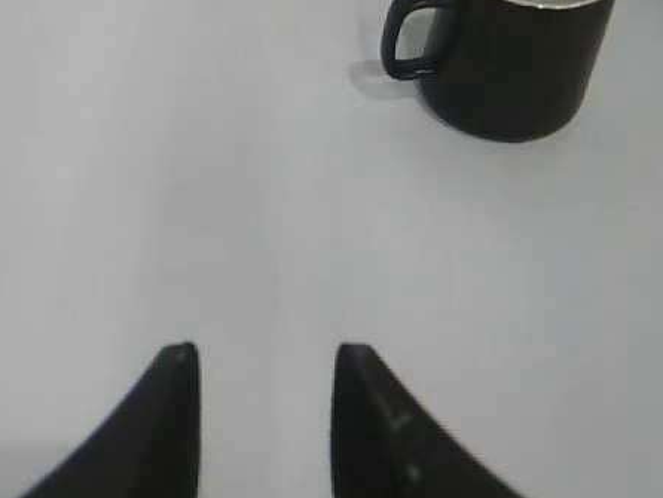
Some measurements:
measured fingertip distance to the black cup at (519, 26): 294 mm
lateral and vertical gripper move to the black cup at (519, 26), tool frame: 127 mm to the right, 27 mm up
